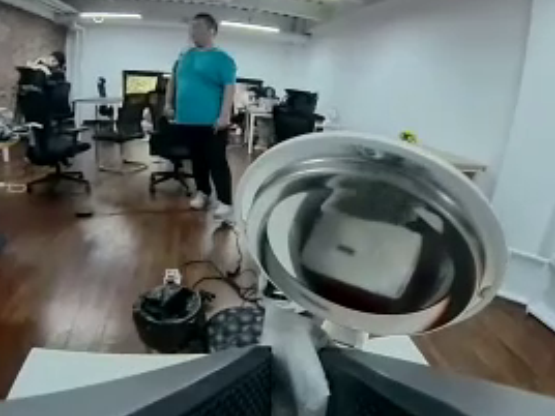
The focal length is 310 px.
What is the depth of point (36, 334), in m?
1.201
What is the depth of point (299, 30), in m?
5.626
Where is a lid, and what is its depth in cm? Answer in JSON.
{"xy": [365, 228], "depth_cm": 12.8}
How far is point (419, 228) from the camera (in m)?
0.115
